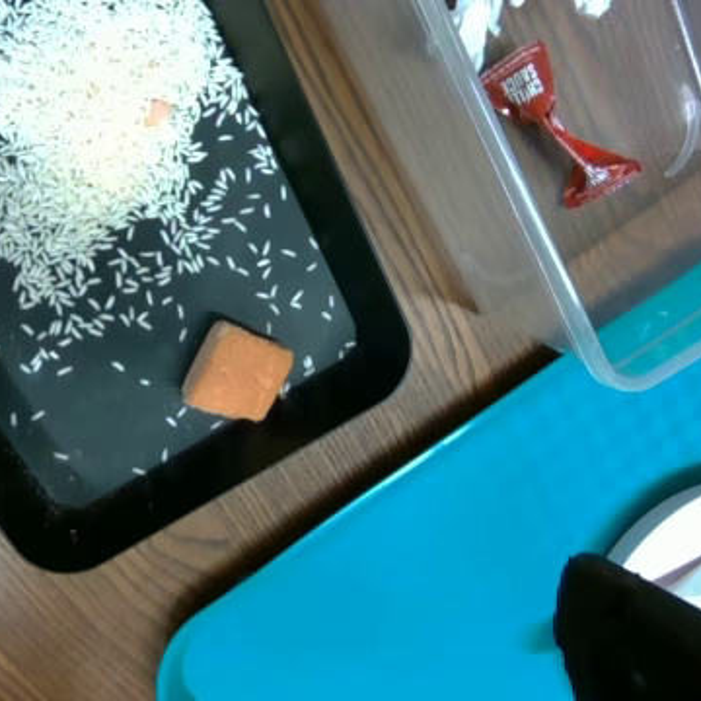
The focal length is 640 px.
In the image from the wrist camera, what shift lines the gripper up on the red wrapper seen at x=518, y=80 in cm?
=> 11.5 to the right / 5.8 up
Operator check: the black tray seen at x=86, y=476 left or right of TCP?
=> left
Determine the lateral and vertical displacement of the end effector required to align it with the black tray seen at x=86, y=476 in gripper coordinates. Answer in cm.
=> 8.0 to the left / 10.8 down
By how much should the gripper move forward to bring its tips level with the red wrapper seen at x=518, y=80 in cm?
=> 23.2
